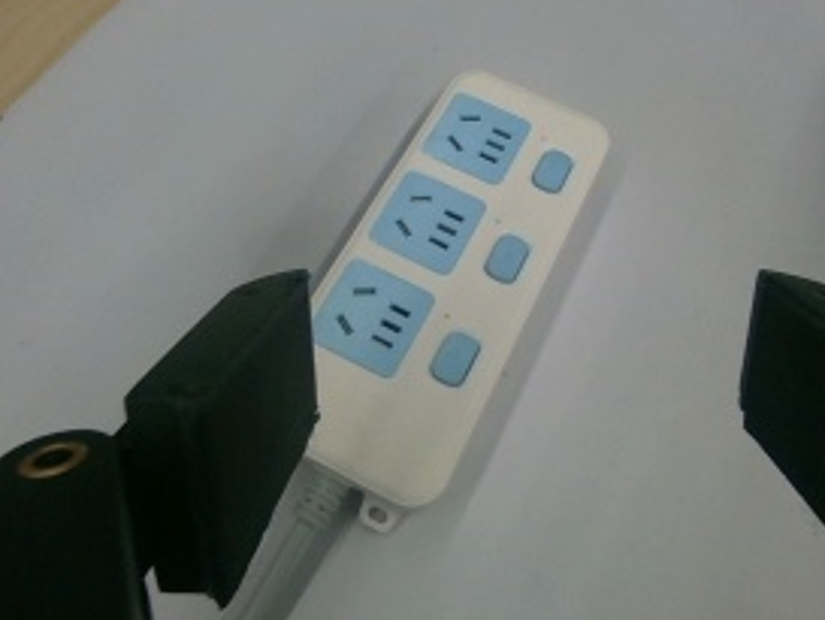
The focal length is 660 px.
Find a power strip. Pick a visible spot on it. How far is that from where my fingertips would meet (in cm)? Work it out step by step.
Where the fingertips would meet: pixel (527, 313), depth ≈ 11.4 cm
Power strip: pixel (430, 291), depth ≈ 23.3 cm
Ahead = object depth − fingertip depth = 23.3 − 11.4 = 11.9 cm
Right of the fingertips ≈ -2.4 cm
Down from the fingertips ≈ 0.0 cm
Straight-line distance = √(ahead² + right² + down²) = √(11.9² + (-2.4)² + 0.0²) = 12.1 cm
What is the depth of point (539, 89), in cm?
30.6
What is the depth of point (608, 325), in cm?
26.3
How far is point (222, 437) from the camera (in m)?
0.071
